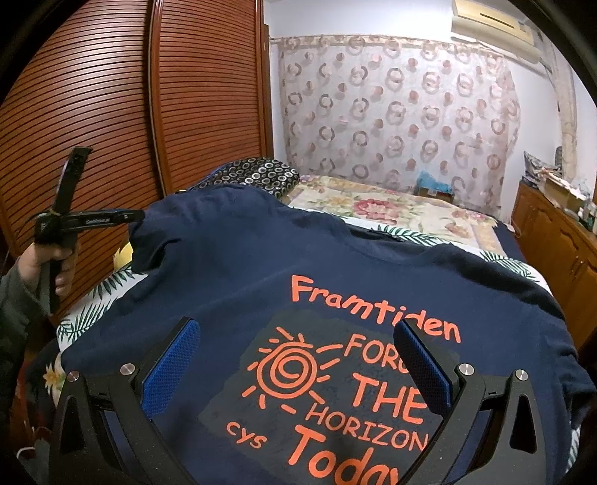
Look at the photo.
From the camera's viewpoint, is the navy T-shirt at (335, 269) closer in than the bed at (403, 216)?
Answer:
Yes
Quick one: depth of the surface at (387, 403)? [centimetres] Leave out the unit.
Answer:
14.4
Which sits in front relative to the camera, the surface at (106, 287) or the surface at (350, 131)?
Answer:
surface at (106, 287)
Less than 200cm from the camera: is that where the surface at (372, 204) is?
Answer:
Yes
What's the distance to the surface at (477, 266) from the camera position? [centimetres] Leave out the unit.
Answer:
24.6
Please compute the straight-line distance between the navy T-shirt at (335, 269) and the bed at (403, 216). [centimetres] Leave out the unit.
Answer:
89.0
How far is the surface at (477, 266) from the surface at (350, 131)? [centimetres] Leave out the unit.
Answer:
193.3
